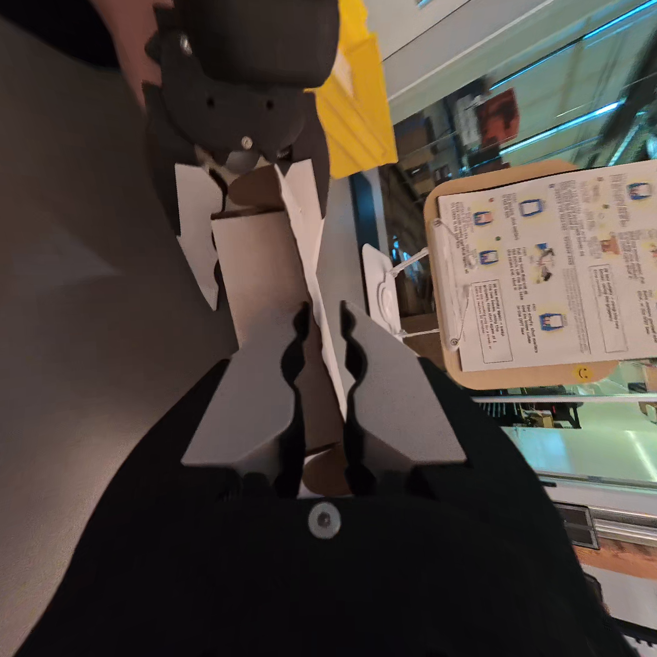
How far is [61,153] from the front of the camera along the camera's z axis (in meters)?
0.16

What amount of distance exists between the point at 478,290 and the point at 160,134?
1.424ft

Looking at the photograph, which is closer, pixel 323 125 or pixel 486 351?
pixel 323 125

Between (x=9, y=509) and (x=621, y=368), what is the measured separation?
5.19 m

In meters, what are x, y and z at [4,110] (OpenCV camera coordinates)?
(-0.170, -0.115, 0.145)

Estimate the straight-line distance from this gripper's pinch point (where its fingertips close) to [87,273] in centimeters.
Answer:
14.5

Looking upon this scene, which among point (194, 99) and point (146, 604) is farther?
point (194, 99)

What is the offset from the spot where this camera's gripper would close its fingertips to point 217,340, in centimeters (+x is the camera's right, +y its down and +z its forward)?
(-9.2, 2.4, 8.0)

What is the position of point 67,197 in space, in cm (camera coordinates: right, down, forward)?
(-15.3, -7.7, 16.2)

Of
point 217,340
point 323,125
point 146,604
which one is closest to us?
point 146,604

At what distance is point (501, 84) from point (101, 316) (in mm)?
4859

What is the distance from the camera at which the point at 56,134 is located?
16.2 centimetres

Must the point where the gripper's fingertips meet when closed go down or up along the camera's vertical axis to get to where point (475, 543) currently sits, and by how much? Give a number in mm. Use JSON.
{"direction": "down", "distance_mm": 50}

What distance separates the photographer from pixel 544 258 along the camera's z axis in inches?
16.33

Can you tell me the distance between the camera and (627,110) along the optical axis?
12.481 feet

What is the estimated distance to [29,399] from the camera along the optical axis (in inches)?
5.44

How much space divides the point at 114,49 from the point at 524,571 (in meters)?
0.32

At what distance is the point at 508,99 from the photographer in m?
3.05

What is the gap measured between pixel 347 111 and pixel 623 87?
5.76m

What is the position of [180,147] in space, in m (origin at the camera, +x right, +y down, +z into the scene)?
(-0.079, -0.097, 0.147)

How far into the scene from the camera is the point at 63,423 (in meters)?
0.15

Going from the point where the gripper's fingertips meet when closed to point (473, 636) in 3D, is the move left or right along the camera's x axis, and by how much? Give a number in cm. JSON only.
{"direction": "right", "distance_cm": 2.2}

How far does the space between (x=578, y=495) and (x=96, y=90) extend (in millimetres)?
4624

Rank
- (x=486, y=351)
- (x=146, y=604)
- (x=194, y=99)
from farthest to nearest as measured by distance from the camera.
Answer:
(x=486, y=351), (x=194, y=99), (x=146, y=604)

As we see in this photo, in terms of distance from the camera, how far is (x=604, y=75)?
11.083ft

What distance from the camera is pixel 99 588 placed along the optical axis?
45 millimetres
